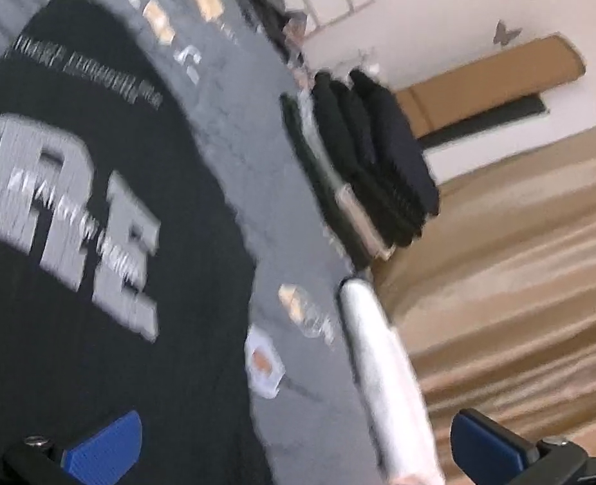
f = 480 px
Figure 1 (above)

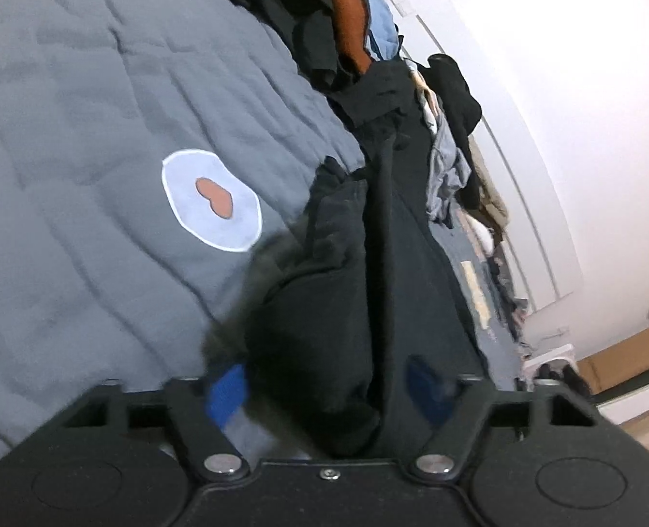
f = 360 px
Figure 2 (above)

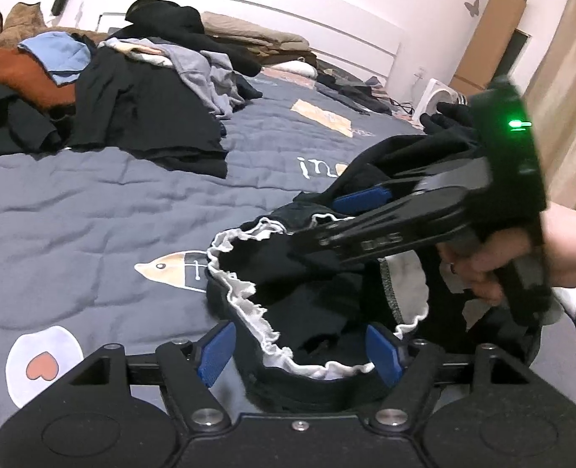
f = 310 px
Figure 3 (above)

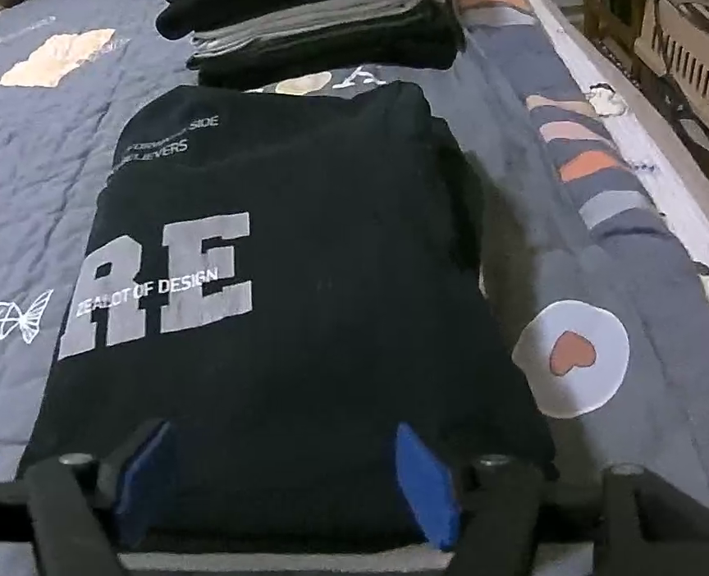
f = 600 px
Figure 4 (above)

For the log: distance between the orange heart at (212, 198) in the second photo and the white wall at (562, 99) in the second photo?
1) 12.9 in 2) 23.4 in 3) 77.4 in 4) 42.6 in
3

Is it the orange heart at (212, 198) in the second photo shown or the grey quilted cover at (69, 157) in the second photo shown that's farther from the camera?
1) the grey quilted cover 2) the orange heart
2

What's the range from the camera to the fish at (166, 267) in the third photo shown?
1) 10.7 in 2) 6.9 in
1

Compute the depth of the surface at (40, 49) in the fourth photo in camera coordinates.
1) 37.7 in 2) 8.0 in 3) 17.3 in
1

